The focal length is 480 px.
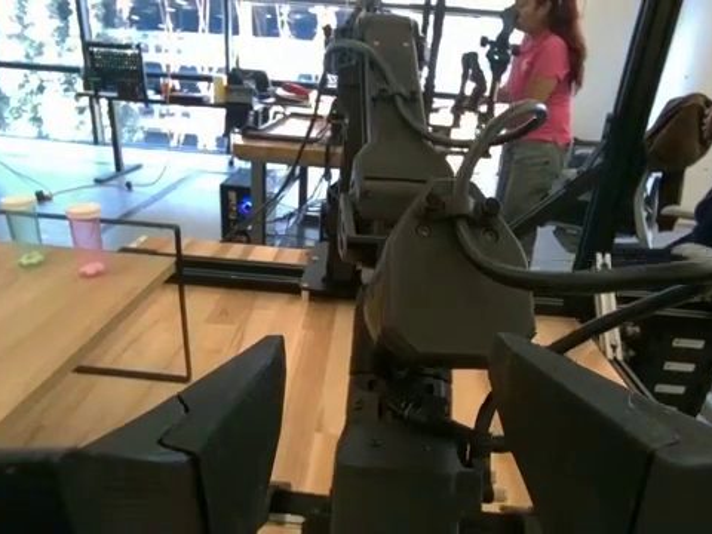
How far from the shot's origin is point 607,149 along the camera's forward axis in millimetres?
654

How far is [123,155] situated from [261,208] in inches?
108.71

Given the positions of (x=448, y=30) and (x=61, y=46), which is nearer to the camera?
(x=448, y=30)

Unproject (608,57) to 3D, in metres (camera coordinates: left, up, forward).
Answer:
(-1.877, 1.559, 3.608)

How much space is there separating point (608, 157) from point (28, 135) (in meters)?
4.960

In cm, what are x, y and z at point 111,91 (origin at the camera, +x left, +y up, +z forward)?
(197.8, 142.2, 382.1)

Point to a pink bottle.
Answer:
(88, 239)

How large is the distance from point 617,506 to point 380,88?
0.317 meters

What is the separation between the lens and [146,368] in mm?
543

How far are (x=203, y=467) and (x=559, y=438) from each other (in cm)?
5.5

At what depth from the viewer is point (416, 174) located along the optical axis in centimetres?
29.2

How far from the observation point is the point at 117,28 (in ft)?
12.629

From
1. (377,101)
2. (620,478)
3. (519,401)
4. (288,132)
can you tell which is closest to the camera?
(620,478)

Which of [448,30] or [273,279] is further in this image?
[448,30]

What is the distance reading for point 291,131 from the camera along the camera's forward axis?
2.266 m

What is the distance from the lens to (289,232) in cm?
281.1

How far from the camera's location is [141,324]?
2.066ft

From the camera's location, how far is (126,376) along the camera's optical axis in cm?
52.7
